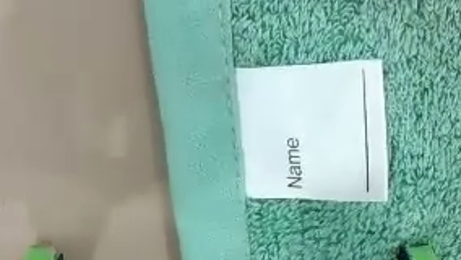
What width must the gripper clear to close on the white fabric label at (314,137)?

About 1.3 inches.

